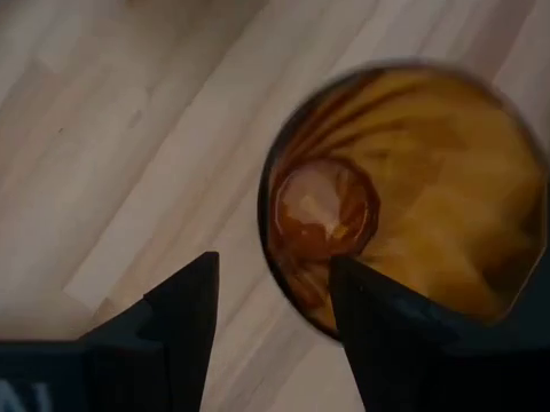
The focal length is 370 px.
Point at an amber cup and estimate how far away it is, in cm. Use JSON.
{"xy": [402, 184], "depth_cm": 21.8}
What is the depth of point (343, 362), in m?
0.219
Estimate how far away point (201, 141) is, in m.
0.211
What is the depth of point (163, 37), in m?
0.210
